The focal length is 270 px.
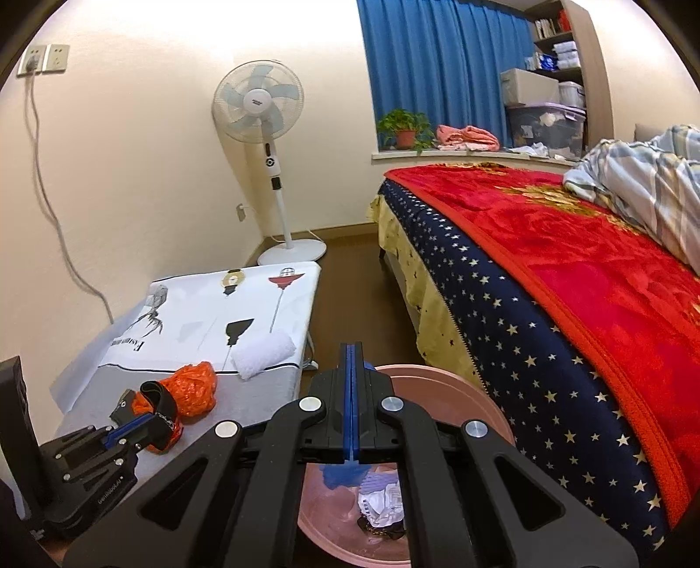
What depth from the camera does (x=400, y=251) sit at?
751mm

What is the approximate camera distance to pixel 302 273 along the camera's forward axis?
22.28 inches

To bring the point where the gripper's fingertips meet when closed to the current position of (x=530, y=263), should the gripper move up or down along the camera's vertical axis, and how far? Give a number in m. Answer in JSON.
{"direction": "up", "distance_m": 0.064}

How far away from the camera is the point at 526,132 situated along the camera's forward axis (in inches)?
63.21

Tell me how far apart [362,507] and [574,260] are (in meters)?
0.470

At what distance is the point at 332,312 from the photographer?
1.080 meters

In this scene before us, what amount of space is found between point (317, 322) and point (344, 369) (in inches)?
37.11

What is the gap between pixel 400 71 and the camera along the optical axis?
63.56 inches

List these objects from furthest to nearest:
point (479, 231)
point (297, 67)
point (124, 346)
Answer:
point (297, 67), point (124, 346), point (479, 231)

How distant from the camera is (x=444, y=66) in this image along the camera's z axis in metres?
1.554

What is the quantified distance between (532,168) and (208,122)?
78.45 inches

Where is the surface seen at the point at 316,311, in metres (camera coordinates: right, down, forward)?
(-0.133, 0.100, 1.083)

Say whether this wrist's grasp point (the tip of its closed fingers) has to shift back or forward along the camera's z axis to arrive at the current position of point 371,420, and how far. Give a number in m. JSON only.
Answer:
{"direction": "back", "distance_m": 0.057}

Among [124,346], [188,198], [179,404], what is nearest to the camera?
[179,404]

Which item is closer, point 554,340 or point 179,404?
point 554,340

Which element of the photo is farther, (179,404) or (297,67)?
(297,67)

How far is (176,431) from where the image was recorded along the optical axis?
0.245m

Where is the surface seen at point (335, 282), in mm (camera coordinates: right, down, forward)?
(-65, -22, 1276)

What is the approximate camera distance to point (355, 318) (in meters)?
1.033

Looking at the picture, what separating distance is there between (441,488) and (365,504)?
1.408 ft

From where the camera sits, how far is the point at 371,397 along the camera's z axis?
0.275ft

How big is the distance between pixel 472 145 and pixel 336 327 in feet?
4.577

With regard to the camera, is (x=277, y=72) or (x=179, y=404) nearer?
(x=179, y=404)

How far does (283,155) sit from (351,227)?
61.4 cm

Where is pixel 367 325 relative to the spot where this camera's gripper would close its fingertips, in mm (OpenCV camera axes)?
(67, 107, 862)

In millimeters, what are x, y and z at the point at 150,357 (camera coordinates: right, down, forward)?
(-371, 131, 388)

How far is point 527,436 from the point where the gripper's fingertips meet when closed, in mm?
206
